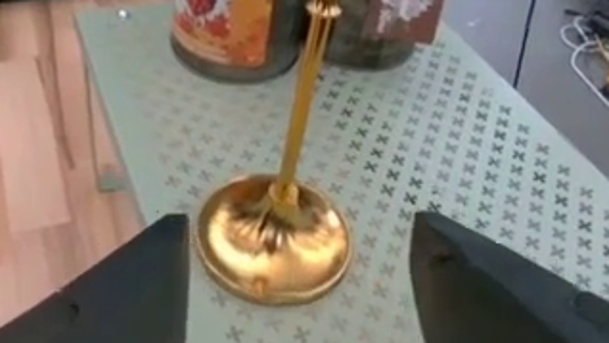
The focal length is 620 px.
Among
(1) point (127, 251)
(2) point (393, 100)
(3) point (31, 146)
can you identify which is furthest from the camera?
(3) point (31, 146)

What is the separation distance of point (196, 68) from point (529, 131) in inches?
7.27

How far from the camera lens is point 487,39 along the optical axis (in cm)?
227.5

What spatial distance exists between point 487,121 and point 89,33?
23.0 centimetres

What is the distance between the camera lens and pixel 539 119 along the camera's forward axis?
0.356 metres

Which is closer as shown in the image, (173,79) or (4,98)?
(173,79)

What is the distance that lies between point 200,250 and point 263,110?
98mm

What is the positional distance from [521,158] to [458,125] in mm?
36

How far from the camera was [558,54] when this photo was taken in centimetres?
227.4

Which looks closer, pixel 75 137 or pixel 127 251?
pixel 127 251

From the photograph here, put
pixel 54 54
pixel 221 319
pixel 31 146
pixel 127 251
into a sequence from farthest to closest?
pixel 54 54
pixel 31 146
pixel 221 319
pixel 127 251

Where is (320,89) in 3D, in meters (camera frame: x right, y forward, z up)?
(0.008, 0.348, 0.046)

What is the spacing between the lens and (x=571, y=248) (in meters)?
0.296

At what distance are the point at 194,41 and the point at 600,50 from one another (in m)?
2.307

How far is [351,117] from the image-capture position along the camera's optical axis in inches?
13.16

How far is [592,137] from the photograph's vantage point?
1967 millimetres

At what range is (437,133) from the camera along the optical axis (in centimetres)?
33.6

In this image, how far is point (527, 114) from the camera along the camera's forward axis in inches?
14.14

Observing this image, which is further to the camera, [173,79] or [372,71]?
[372,71]

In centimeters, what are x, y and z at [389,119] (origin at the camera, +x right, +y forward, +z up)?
(4.5, 33.8, 2.8)

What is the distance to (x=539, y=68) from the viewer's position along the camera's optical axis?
2194mm

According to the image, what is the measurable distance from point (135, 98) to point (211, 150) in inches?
2.12

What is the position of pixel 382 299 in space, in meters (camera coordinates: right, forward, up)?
(0.030, 0.257, -0.051)
